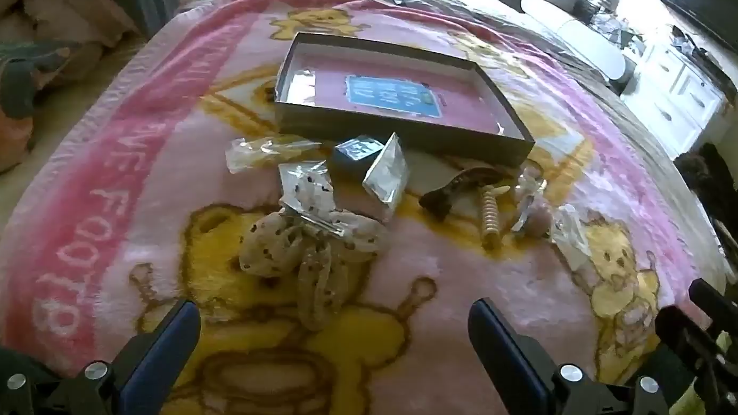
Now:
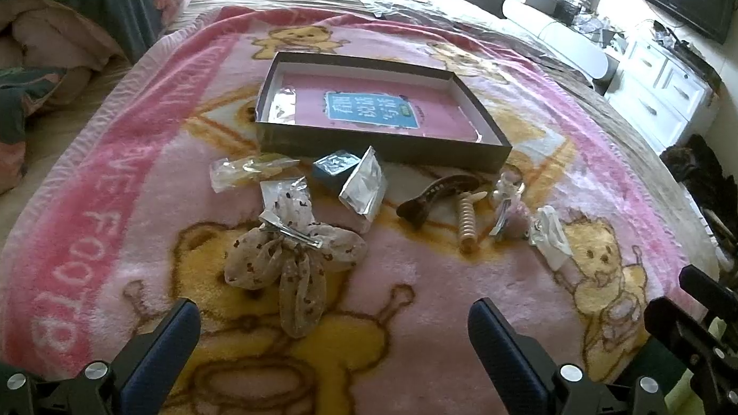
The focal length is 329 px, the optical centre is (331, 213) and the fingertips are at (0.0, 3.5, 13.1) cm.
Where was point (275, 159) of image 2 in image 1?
[295, 141]
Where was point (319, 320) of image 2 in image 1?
[338, 312]
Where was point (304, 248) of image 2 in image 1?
[326, 236]
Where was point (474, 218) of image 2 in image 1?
[497, 213]
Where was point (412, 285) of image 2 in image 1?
[435, 279]
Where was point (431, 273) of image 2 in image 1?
[452, 267]
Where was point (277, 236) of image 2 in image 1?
[298, 222]
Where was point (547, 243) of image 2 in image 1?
[568, 243]
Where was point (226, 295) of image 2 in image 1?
[240, 283]
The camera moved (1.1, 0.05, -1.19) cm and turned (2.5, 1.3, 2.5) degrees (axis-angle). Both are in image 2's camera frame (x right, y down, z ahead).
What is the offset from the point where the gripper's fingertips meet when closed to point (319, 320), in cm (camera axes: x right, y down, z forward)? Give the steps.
In image 1: (338, 312)
Lens distortion: small
Without the rotation = (338, 312) rotated by (-2.5, -1.3, -2.5) degrees = (335, 328)
Parallax in x = 335 - 319 = 16 px
Pixels from centre = 335 - 331 = 4 px
Depth = (focal length × move right - pixels from centre × move ahead) / parallax = (329 × 1.1 - 4 × (-1.19)) / 16 = (361.9 - (-4.76)) / 16 = 366.66 / 16 = 22.9 cm
Right of the camera ≈ -0.8 cm
Down from the camera ≈ 7.7 cm
From the fingertips = (right, down, depth) - fingertips = (-0.8, 7.7, 22.9) - (0.0, 3.5, 13.1) = (-0.8, 4.2, 9.8) cm
Between the fingers? no
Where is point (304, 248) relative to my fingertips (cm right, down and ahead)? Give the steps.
In image 1: (326, 236)
Lens distortion: small
Without the rotation = (326, 236) rotated by (-2.5, -1.3, -2.5) degrees = (320, 251)
Parallax in x = 320 - 304 = 16 px
Pixels from centre = 320 - 331 = -11 px
Depth = (focal length × move right - pixels from centre × move ahead) / parallax = (329 × 1.1 - (-11) × (-1.19)) / 16 = (361.9 - 13.09) / 16 = 348.81 / 16 = 21.8 cm
Right of the camera = (x - centre x) × depth / focal length = (304 - 331) × 21.8 / 329 = -1.8 cm
Down from the camera = (y - centre y) × depth / focal length = (248 - 213) × 21.8 / 329 = 2.3 cm
From the fingertips = (right, down, depth) - fingertips = (-1.8, 2.3, 21.8) - (0.0, 3.5, 13.1) = (-1.8, -1.2, 8.7) cm
Between the fingers? no
